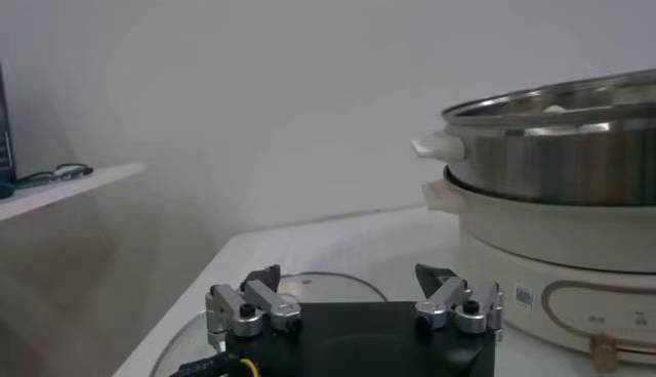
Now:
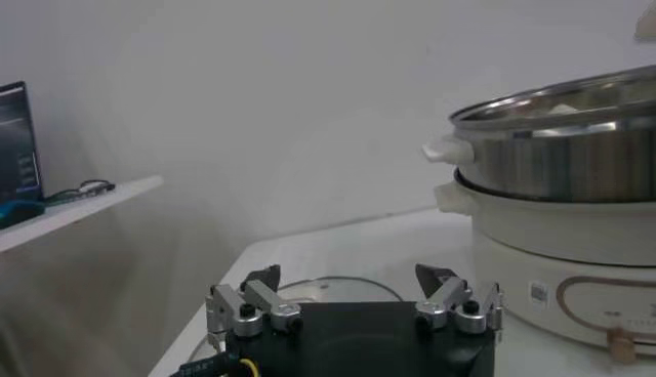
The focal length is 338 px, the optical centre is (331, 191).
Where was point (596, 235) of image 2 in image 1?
[584, 238]
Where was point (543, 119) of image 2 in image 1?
[537, 117]
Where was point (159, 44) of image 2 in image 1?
[145, 24]
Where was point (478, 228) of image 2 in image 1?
[465, 228]
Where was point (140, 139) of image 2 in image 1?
[123, 123]
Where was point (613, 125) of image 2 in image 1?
[606, 126]
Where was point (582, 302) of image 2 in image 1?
[567, 307]
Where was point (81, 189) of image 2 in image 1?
[56, 171]
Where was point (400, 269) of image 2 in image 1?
[385, 267]
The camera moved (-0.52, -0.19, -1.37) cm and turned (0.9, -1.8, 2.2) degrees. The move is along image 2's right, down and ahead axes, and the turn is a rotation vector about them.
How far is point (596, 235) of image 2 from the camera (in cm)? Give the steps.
Match in image 1: (584, 238)
Lens distortion: small
With the camera's turn undone = (584, 238) rotated by (-0.9, 1.8, -2.2) degrees = (603, 234)
Parallax in x = 603 - 596 = 7 px, too small to triangulate
Depth by eye ≈ 26.5 cm
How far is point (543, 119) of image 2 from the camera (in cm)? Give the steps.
Match in image 1: (537, 117)
Lens distortion: small
With the camera's turn undone = (537, 117) rotated by (-0.9, 1.8, -2.2) degrees = (548, 113)
Parallax in y = 113 - 119 = -6 px, too small to triangulate
Depth by eye ≈ 26.3 cm
